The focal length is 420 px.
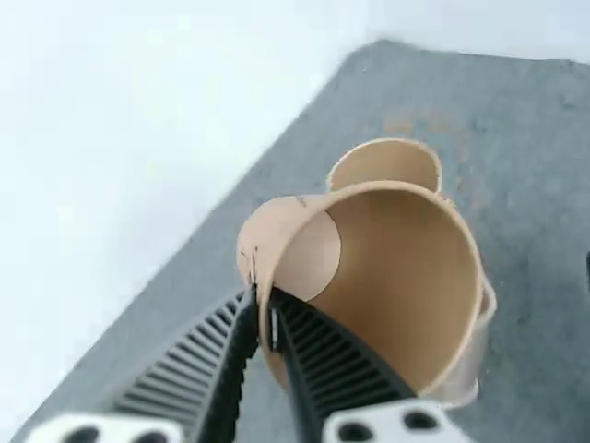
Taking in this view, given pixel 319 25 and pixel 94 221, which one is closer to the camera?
pixel 94 221

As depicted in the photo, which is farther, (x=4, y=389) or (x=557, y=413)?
(x=4, y=389)

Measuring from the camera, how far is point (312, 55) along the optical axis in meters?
0.625

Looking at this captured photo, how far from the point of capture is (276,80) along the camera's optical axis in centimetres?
58.7

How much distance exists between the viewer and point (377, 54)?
25.92 inches

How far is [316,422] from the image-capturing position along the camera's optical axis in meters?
0.079

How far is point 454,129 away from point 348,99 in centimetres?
16.6

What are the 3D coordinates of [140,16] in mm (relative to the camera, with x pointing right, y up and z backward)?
(-153, 206, -416)

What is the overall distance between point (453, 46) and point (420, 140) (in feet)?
0.646

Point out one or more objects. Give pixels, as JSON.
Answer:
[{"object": "paper cup", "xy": [397, 278]}]

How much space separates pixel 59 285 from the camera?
45.1 centimetres

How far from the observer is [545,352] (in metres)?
0.345

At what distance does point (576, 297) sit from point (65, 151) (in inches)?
19.22

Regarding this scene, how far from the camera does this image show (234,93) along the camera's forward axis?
0.539 metres

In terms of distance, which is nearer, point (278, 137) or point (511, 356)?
point (511, 356)

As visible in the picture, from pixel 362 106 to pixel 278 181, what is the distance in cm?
16.7

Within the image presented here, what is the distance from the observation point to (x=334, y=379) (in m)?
0.090

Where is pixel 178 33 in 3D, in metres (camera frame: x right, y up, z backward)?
(-0.125, 0.205, -0.452)
